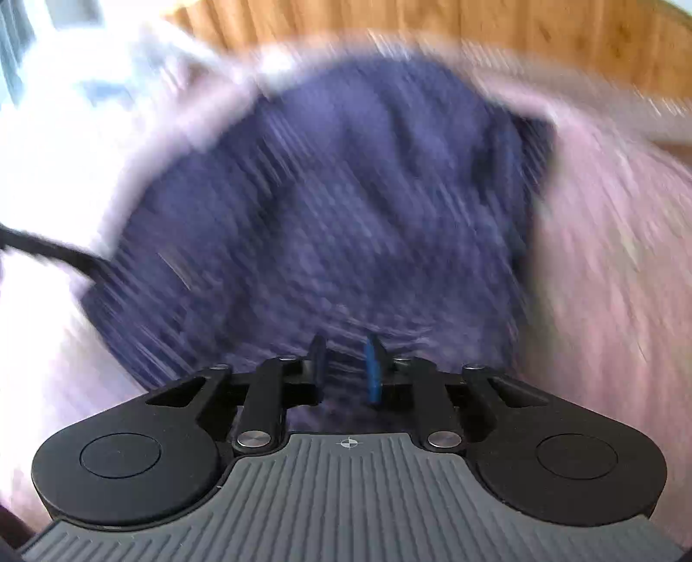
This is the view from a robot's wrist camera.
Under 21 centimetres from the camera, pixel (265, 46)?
No.

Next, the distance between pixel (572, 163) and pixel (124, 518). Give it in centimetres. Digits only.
34.0

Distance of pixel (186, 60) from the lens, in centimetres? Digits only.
42.3

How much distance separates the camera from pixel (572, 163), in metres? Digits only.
0.220

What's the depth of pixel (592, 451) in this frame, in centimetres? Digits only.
4.7

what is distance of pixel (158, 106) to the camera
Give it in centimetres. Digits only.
43.6

